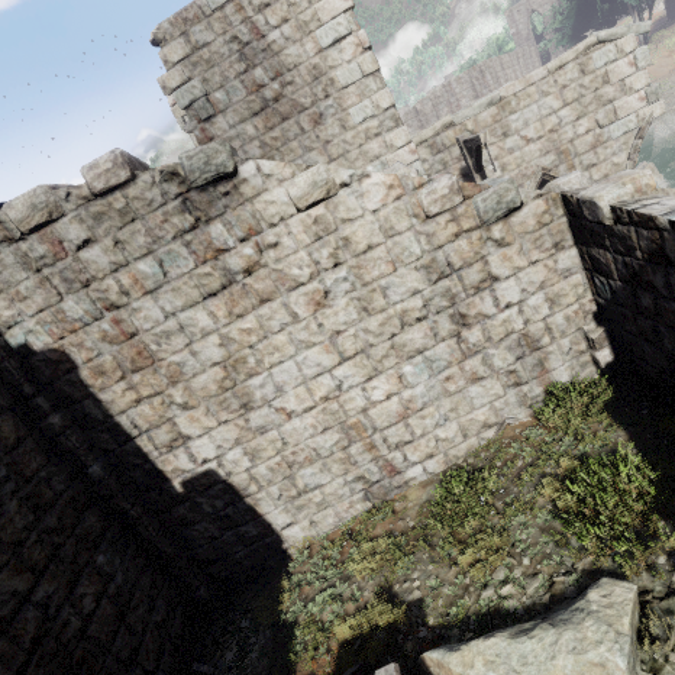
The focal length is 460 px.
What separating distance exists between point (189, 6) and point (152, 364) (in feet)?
26.5

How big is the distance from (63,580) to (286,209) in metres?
5.97

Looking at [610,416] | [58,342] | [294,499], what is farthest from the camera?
[294,499]

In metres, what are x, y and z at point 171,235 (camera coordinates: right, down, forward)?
(-2.37, -1.48, 7.02)

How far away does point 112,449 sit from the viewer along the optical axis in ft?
26.3

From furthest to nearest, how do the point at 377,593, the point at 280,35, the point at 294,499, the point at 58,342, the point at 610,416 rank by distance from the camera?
the point at 280,35 → the point at 294,499 → the point at 58,342 → the point at 610,416 → the point at 377,593

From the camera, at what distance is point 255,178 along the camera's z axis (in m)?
6.80

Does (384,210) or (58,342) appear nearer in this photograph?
(384,210)

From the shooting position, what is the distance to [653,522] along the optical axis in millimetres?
4861

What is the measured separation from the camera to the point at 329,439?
8.04 meters

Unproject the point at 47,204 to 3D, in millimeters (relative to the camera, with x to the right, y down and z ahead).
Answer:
(-3969, -1826, 6860)

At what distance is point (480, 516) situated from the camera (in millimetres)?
6456

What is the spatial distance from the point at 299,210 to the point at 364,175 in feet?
3.55

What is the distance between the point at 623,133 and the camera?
1116 cm

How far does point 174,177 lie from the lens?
679 centimetres

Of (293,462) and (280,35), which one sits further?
(280,35)

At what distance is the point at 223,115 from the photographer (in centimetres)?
1116

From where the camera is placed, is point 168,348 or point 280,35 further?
point 280,35

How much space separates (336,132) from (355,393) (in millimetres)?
6591

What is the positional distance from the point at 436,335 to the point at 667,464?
143 inches

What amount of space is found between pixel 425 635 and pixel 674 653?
2.77 meters

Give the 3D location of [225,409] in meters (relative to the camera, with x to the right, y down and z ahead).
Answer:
(-1.81, 1.18, 7.82)

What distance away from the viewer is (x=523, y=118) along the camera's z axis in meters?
11.4
